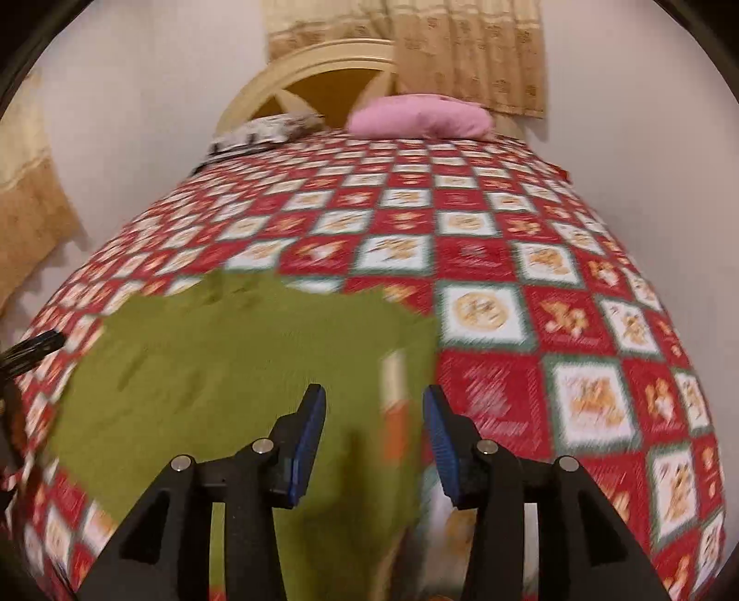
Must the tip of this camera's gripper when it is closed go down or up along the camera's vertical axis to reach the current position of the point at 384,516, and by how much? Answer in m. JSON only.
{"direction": "down", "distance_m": 0.072}

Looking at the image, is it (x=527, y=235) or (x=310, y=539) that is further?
(x=527, y=235)

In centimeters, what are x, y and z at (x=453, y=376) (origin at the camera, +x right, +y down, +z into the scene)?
(6.3, 4.3, 20.9)

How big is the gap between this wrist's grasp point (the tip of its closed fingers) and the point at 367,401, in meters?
0.061

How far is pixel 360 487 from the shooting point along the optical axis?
143 mm

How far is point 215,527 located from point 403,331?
200 mm

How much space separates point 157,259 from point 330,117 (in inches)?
50.89

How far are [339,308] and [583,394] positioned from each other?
9.09 inches

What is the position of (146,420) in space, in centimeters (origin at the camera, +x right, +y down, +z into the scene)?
(-19.2, 8.7, 17.6)

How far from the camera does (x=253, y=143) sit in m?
1.074

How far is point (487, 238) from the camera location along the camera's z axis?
33.6 cm

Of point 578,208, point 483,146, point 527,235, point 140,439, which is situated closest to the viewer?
point 140,439

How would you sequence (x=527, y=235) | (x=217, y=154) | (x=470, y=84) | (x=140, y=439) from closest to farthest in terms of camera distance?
(x=140, y=439)
(x=527, y=235)
(x=470, y=84)
(x=217, y=154)

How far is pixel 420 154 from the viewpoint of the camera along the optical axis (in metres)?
0.700

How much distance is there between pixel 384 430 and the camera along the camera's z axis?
0.169 metres

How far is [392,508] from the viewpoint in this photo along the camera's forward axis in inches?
5.22

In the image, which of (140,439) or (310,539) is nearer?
(310,539)

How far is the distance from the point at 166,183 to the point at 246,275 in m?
2.186

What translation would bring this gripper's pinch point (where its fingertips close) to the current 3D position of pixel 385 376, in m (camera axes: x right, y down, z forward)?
(0.009, 0.004, 0.069)

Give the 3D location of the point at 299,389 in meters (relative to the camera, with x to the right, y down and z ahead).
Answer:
(-0.053, 0.052, 0.203)

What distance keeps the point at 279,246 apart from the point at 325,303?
0.150 meters

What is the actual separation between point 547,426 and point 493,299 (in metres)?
0.136

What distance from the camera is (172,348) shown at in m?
0.252

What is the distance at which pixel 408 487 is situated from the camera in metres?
0.142

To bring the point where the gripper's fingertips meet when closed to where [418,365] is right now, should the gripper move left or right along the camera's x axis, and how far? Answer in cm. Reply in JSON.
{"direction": "right", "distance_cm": 3.3}

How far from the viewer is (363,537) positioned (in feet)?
0.398

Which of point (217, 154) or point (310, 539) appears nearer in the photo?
point (310, 539)
